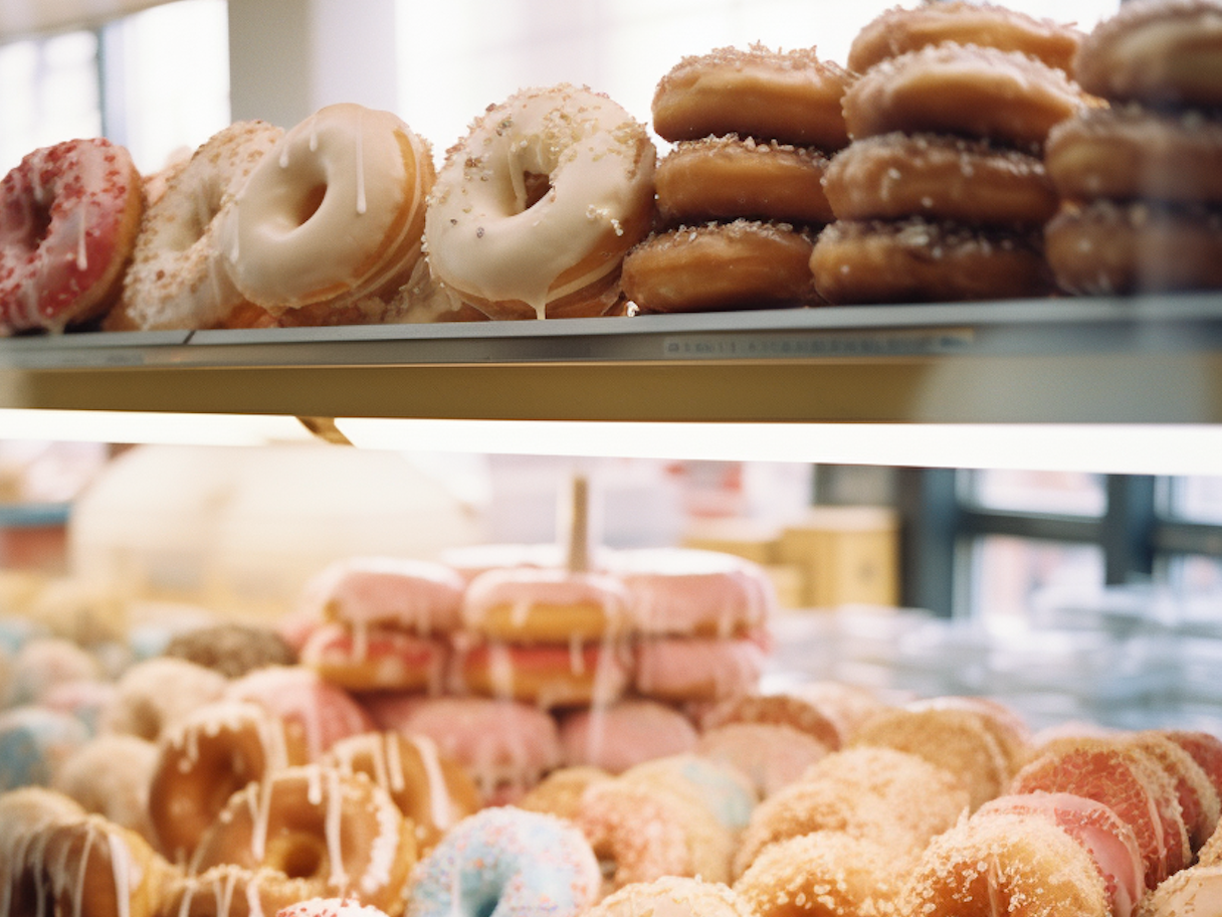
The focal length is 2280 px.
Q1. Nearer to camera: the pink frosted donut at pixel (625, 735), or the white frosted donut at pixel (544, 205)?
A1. The white frosted donut.

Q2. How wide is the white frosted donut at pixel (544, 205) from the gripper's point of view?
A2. Around 8.6 cm, I'd say.

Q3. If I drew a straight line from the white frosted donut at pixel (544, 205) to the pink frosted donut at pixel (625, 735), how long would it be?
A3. It comes to 42.7 cm.

